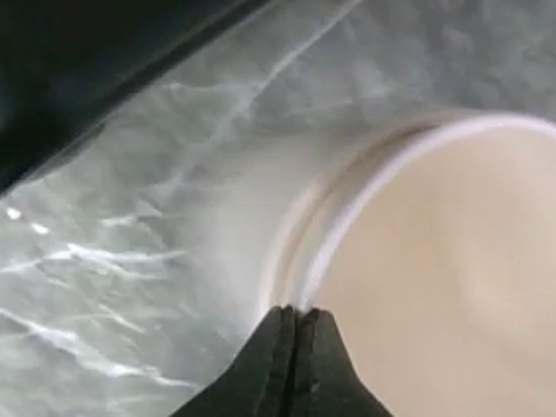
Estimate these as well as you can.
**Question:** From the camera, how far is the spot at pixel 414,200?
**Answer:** The camera is 0.196 m from the spot at pixel 414,200.

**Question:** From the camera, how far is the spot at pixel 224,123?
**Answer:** The camera is 0.288 m from the spot at pixel 224,123.

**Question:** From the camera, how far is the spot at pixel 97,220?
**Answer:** The camera is 0.289 m from the spot at pixel 97,220.

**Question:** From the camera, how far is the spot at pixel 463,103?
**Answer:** The camera is 0.297 m from the spot at pixel 463,103.

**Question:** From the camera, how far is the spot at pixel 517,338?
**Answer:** The camera is 0.189 m from the spot at pixel 517,338.

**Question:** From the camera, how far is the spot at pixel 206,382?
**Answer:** The camera is 0.304 m from the spot at pixel 206,382.

